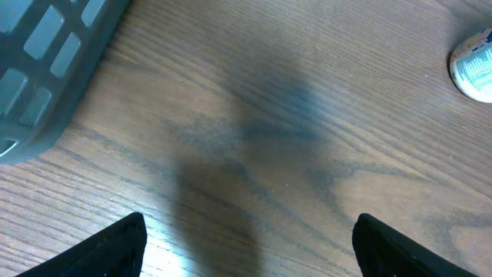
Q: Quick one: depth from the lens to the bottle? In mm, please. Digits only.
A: 223
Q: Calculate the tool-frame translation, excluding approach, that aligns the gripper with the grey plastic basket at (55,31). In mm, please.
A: 101 left / 66 up
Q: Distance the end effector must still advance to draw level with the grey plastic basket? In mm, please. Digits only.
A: 72
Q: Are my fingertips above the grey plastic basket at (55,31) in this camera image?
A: no
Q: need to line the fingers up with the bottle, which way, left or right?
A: right
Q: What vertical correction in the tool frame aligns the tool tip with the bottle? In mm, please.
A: 39 up
